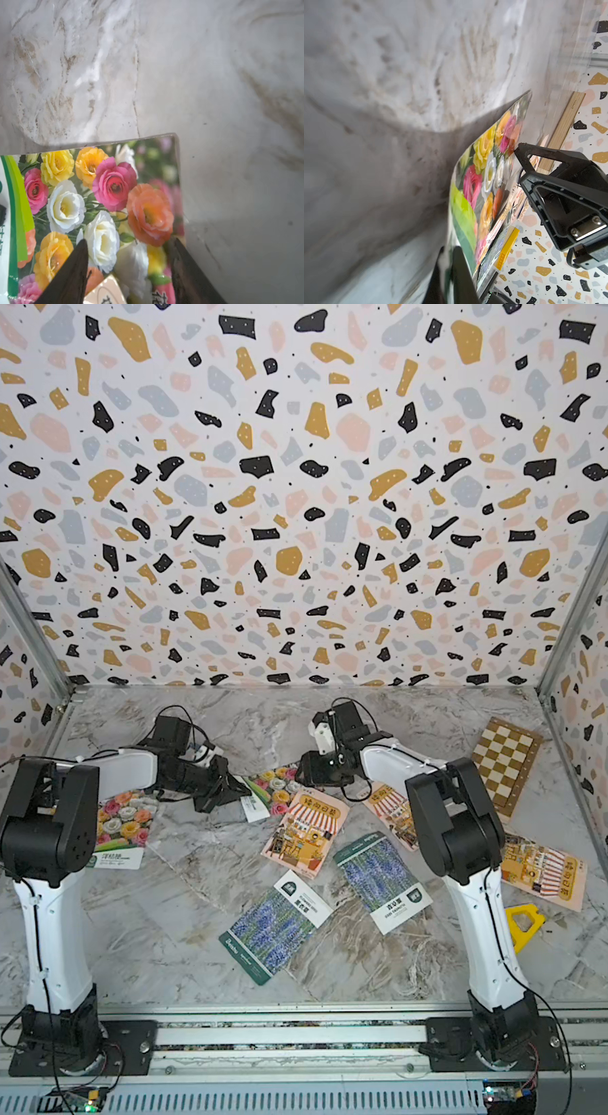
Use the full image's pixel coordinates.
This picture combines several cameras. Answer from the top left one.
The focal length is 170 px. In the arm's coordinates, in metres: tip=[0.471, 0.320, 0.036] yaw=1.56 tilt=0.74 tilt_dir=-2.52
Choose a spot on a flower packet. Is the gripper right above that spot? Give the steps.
Flower packet: pixel (100, 190)
Where the gripper would land: (137, 242)
Error right in the picture ≈ -0.028 m
Error up in the picture ≈ 0.027 m
Picture right, in the arm's axes = (cos(yaw), sin(yaw)) = (cos(1.56), sin(1.56)) = (0.011, 1.000)
Picture up, in the arm's axes = (-sin(yaw), cos(yaw)) = (-1.000, 0.011)
Move = error right × picture right + error up × picture up = -0.028 × (0.011, 1.000) + 0.027 × (-1.000, 0.011) = (-0.027, -0.028) m
Target = tip + move = (0.471, 0.320) + (-0.027, -0.028) = (0.444, 0.292) m
Distance to move = √((-0.027)² + (-0.028)²) = 0.039 m
Lined up (within 0.02 m)? 0.039 ≥ 0.02, so no
